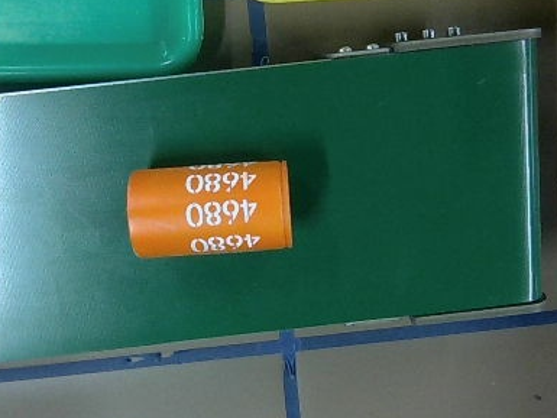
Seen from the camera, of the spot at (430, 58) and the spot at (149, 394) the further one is the spot at (149, 394).
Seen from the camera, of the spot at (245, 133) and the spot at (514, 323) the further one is the spot at (514, 323).
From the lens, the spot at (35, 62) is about 39.4cm away.
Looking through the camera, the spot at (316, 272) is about 37.7cm away.
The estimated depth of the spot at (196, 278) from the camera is 37.7cm.
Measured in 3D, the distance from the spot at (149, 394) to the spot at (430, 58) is 29.3cm.
